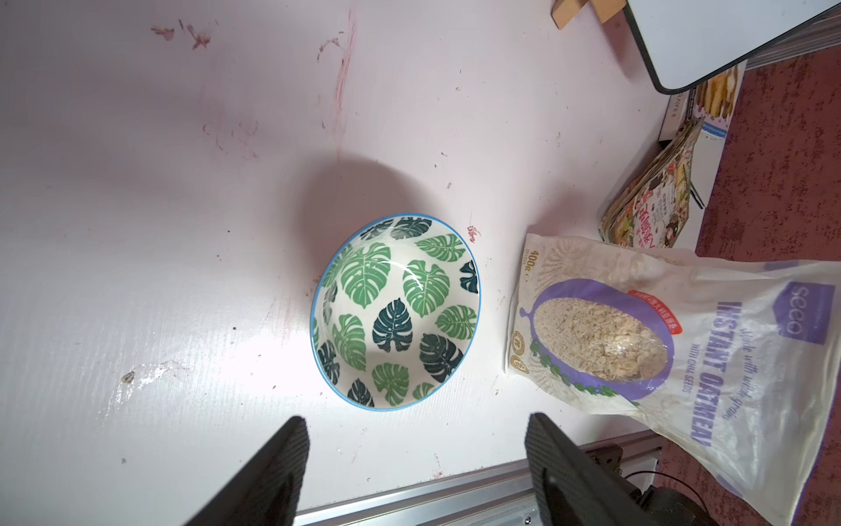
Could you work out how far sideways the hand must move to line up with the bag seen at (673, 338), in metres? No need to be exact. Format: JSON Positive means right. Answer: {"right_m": 0.18}
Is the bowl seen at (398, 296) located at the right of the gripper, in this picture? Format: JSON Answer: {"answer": false}
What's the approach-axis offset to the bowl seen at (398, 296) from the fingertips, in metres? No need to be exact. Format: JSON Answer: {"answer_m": 0.14}
